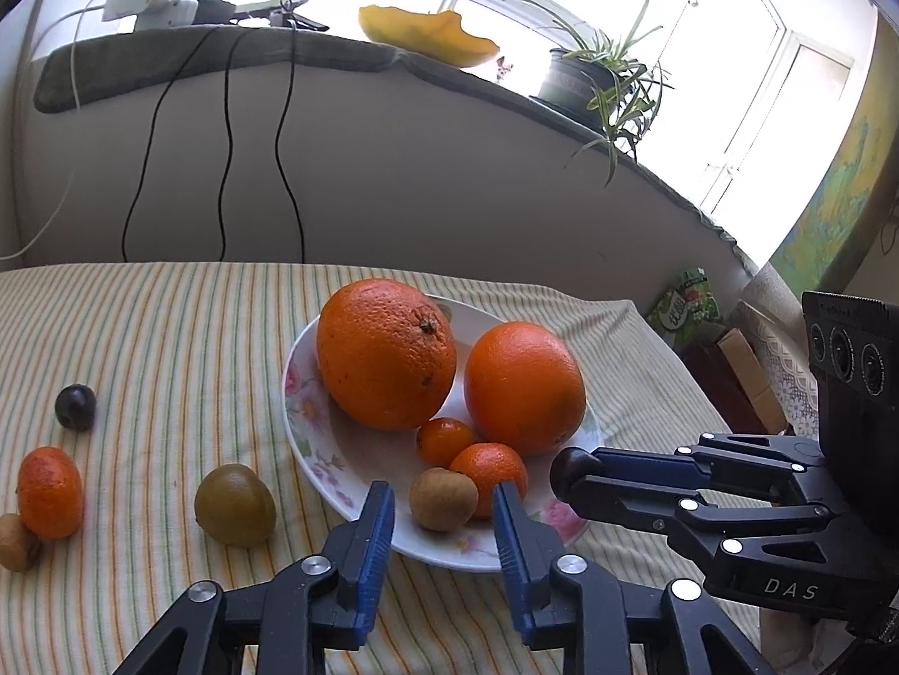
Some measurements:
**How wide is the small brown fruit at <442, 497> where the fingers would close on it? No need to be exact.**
26 mm

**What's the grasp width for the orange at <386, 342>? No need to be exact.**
61 mm

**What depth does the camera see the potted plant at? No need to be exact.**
320 mm

